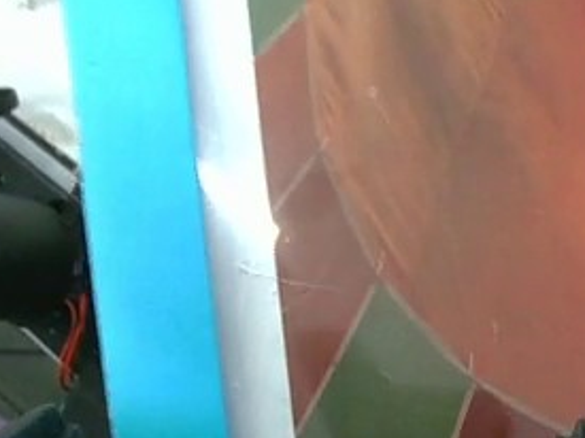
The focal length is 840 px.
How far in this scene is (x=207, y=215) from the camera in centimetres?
14.5

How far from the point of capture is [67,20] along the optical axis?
140mm

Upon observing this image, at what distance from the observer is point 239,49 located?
0.495ft

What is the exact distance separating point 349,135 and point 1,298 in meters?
0.282

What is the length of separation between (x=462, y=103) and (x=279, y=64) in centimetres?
3.5

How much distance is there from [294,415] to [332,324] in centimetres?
1.8

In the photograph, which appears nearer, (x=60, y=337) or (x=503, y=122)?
(x=503, y=122)

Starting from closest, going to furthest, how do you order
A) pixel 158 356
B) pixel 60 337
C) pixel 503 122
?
pixel 158 356 < pixel 503 122 < pixel 60 337

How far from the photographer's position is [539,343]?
157 mm

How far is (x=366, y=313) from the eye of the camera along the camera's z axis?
15.3 centimetres

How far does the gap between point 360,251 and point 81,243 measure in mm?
304

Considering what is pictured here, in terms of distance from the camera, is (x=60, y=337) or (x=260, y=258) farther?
(x=60, y=337)

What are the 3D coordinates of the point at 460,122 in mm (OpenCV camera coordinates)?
(32, -18, 160)

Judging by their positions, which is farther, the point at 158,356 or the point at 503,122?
the point at 503,122

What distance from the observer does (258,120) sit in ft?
0.496

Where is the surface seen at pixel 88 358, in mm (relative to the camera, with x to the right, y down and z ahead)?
(-104, 72, 429)

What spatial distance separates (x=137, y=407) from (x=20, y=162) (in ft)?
1.162

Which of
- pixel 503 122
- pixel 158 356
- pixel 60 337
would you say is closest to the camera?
pixel 158 356

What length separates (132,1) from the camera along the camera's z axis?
0.143m

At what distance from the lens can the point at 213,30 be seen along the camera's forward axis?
14.9 centimetres

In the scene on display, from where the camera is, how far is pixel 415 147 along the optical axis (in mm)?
158

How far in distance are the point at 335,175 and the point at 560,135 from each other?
0.149ft

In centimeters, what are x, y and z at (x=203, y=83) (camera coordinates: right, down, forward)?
(-1.5, -2.3, 14.7)
